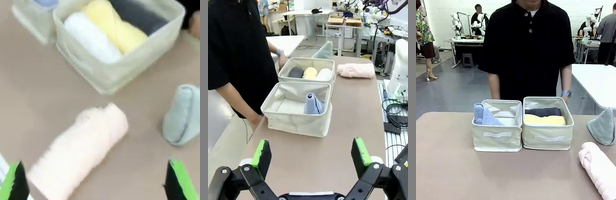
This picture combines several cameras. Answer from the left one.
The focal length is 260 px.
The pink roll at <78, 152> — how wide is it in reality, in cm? approximately 9.9 cm
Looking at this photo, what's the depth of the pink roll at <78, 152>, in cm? approximately 49.5 cm
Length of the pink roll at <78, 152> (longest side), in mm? approximately 242 mm
